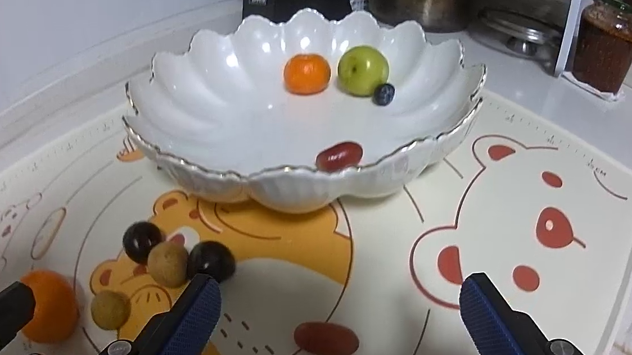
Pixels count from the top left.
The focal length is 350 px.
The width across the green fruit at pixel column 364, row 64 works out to 0.049m.
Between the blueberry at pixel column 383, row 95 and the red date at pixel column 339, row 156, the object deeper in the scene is the blueberry.
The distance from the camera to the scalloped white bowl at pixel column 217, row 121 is 0.299m.
